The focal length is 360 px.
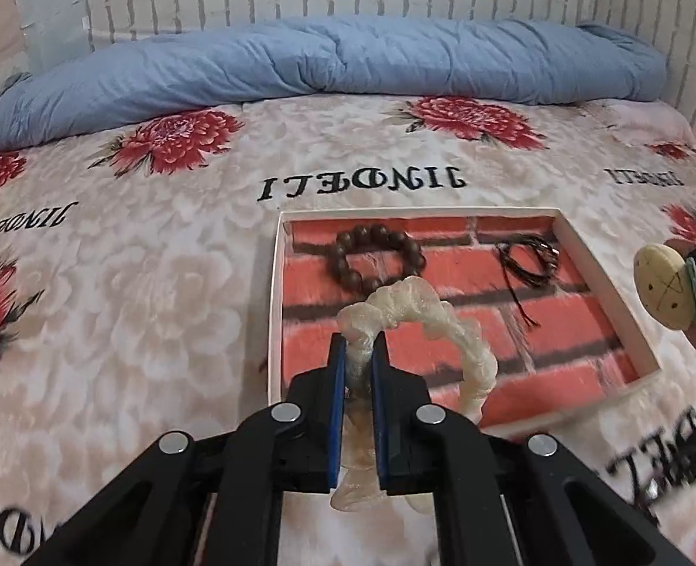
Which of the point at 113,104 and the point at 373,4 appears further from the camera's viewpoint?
the point at 373,4

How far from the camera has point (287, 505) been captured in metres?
0.205

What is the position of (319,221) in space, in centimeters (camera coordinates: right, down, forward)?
(-2.9, -6.3, 36.5)

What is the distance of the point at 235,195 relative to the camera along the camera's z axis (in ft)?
1.423

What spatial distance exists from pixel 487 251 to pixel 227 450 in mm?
359

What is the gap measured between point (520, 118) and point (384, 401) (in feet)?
2.555

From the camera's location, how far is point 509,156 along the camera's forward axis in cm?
49.7

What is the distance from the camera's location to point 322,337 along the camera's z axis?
0.294 metres

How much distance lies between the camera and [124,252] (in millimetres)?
358

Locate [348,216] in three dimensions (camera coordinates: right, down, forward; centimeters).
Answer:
(0.0, -6.8, 36.6)

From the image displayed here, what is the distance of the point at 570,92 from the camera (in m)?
0.693

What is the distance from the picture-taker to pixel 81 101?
570mm

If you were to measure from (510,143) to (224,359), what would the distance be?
22.18 inches

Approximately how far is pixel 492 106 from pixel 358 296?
631mm

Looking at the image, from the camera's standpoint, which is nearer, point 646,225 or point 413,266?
point 413,266

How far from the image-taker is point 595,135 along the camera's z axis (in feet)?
2.127

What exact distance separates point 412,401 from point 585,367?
0.274 meters

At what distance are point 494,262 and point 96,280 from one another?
43.1 centimetres

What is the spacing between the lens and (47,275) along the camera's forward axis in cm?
32.8

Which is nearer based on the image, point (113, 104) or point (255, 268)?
point (255, 268)

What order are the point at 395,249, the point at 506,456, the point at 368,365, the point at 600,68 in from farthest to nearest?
the point at 600,68
the point at 395,249
the point at 368,365
the point at 506,456

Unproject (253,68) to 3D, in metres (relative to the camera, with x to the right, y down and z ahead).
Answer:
(-0.196, -0.432, 0.626)

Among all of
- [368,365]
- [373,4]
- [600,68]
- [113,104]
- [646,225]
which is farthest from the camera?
[373,4]
